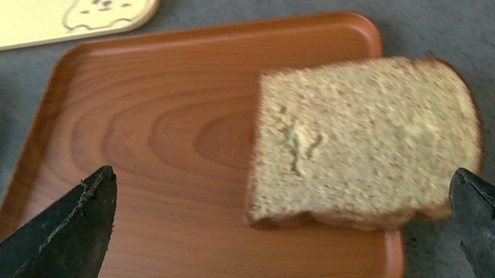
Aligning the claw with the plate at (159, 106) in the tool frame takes 3 inches to the left and 5 inches down.
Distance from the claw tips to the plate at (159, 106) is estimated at 10 inches.
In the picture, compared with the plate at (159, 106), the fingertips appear lower.
